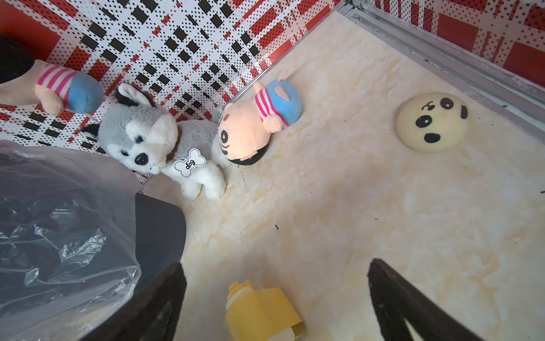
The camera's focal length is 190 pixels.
[INFO] end effector to the yellow sharpener axial: 0.06 m
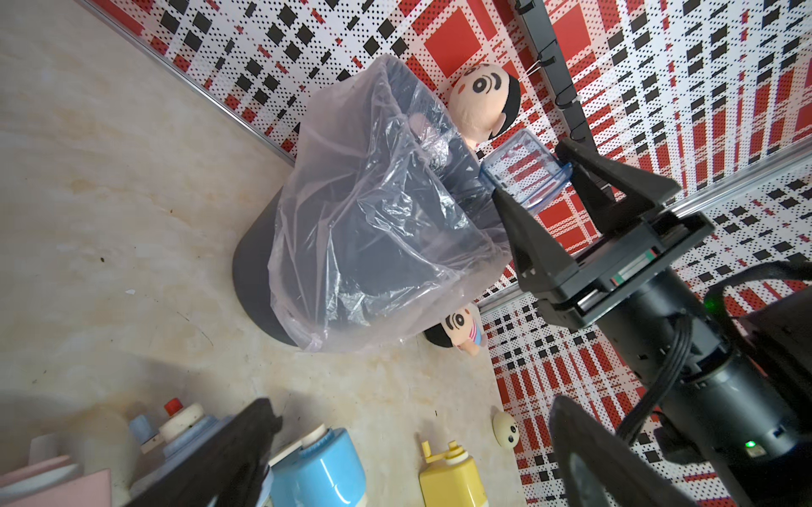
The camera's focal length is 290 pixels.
[INFO] end effector to the bin at (254, 272) axial: 0.21 m
